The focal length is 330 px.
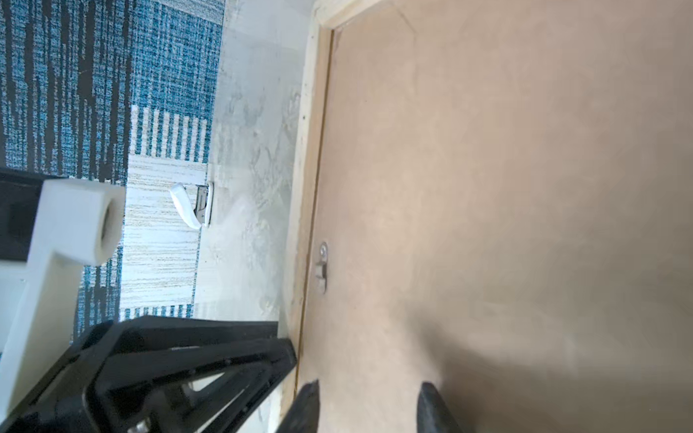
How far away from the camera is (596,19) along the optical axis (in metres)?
0.066

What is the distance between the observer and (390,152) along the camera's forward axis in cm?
12.4

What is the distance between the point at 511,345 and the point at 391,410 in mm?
57

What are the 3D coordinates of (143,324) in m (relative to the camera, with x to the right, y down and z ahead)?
(-0.103, 0.052, 0.177)

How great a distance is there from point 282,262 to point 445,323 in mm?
162

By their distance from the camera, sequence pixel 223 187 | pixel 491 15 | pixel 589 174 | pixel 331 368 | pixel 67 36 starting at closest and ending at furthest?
pixel 589 174
pixel 491 15
pixel 331 368
pixel 223 187
pixel 67 36

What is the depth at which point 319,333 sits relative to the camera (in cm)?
16.9

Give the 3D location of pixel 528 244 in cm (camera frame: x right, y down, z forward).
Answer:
(4.4, 0.6, 7.7)

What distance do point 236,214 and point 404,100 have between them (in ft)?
0.912

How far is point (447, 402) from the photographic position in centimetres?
9.8

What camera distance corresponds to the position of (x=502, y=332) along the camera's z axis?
83 millimetres

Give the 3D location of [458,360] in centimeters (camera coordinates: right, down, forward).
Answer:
(3.3, 3.9, 9.4)

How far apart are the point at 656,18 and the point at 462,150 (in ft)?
0.153

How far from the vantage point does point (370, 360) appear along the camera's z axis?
13.0 centimetres

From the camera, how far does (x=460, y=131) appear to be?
0.311 feet

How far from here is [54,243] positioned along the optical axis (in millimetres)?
136

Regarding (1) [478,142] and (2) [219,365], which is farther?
(2) [219,365]

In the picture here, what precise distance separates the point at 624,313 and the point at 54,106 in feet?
2.082

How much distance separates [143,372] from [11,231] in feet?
0.225

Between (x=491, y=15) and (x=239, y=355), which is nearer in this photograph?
(x=491, y=15)

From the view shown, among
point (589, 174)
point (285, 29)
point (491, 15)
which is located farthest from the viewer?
point (285, 29)

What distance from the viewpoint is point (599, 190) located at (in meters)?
0.064

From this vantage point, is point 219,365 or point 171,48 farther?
point 171,48
